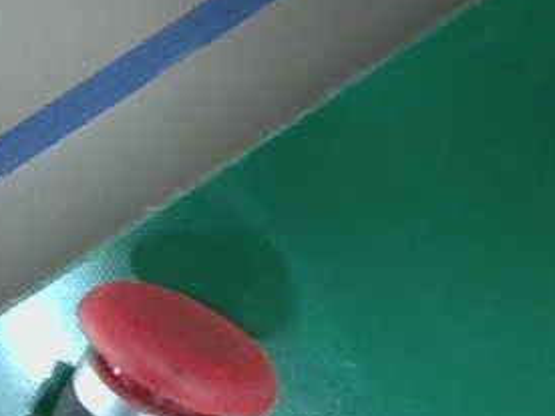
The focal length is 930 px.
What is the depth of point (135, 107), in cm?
25.9
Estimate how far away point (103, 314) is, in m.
0.17
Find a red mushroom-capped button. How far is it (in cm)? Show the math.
Pixel: (161, 342)
Edges: (84, 328), (273, 374)
Span in the image = sqrt((273 - 84)^2 + (374 - 328)^2) = 195 px
True span ≈ 3.6 cm
Distance from the camera = focal length * true span / span in the image = 930 * 3.6 / 195 = 17.2 cm
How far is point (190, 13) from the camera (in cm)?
25.4
